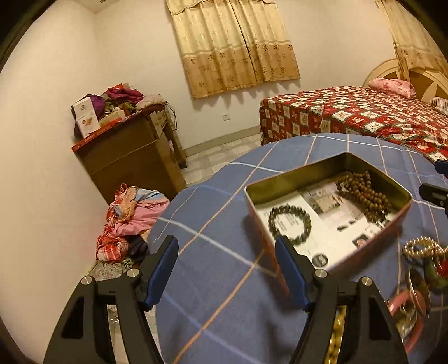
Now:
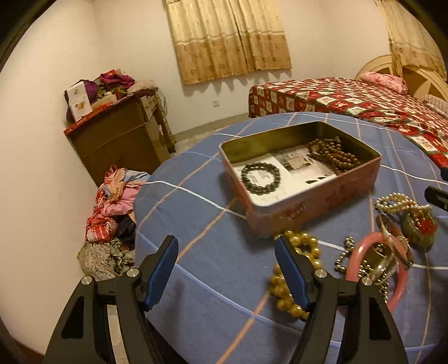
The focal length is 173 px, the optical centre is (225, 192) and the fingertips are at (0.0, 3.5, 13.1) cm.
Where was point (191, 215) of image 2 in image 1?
[216, 272]
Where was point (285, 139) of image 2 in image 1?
[311, 173]
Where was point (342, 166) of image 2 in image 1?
[373, 208]
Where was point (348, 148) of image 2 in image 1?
[377, 184]
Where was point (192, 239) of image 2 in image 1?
[220, 303]
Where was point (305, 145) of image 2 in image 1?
[333, 179]
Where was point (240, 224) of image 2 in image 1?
[271, 284]
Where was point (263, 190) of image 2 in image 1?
[293, 242]
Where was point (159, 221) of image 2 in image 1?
[181, 279]
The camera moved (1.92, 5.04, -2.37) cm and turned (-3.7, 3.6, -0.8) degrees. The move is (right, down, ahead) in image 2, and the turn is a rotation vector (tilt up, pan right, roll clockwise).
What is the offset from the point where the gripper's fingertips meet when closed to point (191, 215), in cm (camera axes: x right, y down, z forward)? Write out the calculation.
Match in image 1: (216, 272)
Lens distortion: too large to triangulate
Depth by eye ≈ 20.8 cm
Right of the camera = (x − centre x) × depth ÷ focal length = (191 − 225) × 20.8 ÷ 173 = -4.1 cm
Down from the camera = (y − centre y) × depth ÷ focal length = (215 − 192) × 20.8 ÷ 173 = 2.8 cm
Offset = (right, down, depth) − fingertips = (-4.1, 2.8, 20.8) − (0.0, 3.5, 13.1) = (-4.1, -0.7, 7.7) cm
Between the fingers? no
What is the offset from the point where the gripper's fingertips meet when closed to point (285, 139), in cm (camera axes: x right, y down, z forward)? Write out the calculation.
Match in image 1: (311, 173)
Lens distortion: too large to triangulate
Depth by eye ≈ 27.9 cm
Right of the camera ≈ 10.4 cm
Down from the camera ≈ -9.4 cm
Offset = (right, down, depth) − fingertips = (10.4, -9.4, 27.9) − (0.0, 3.5, 13.1) = (10.4, -12.9, 14.8) cm
Between the fingers? no
